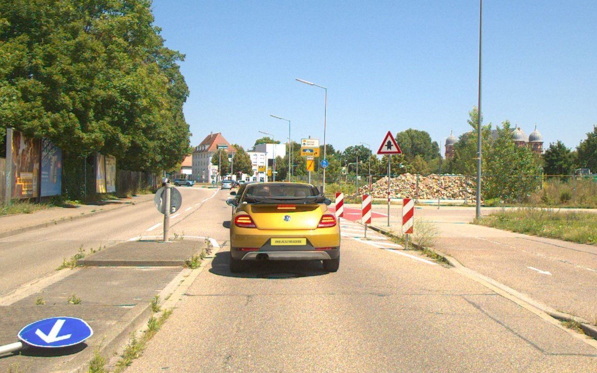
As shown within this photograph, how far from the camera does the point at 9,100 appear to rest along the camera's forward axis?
73.7ft

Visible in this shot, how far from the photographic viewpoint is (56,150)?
32677 mm

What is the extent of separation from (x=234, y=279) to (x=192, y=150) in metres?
68.7

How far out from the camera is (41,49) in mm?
29326

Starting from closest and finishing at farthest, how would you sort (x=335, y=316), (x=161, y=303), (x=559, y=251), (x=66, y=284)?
(x=335, y=316), (x=161, y=303), (x=66, y=284), (x=559, y=251)

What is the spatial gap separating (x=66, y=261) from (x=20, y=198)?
14.7m

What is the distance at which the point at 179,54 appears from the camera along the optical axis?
66.4 m

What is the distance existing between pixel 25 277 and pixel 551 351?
803cm

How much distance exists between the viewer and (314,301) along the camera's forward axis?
27.7 feet

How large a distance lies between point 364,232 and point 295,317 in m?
12.7

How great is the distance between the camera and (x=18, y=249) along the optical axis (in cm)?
1507

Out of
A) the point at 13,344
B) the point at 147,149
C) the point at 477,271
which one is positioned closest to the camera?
the point at 13,344

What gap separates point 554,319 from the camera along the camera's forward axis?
7446 millimetres

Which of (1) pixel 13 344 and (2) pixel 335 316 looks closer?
(1) pixel 13 344

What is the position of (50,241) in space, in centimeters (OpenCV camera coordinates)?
(-603, 129, 1683)

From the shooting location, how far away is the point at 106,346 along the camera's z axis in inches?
227

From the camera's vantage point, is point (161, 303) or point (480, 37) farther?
point (480, 37)

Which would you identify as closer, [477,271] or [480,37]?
[477,271]

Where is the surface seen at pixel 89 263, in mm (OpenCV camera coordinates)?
(-3573, 1256, 11792)

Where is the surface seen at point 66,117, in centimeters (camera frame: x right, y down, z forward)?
(-970, -275, 2895)

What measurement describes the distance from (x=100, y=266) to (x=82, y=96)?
2001 cm

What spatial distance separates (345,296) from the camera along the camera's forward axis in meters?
8.72

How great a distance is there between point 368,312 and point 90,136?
2527cm
